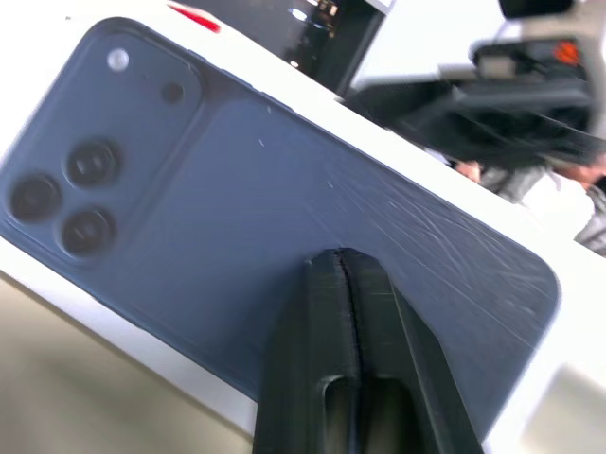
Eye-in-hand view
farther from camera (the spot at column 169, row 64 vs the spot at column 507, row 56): the spot at column 507, row 56
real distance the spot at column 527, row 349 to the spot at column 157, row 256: 10.2 cm
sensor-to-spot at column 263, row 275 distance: 10.0 cm
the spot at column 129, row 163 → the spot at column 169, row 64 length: 3.2 cm
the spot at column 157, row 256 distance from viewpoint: 10.2 cm
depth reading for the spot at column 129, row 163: 10.7 cm
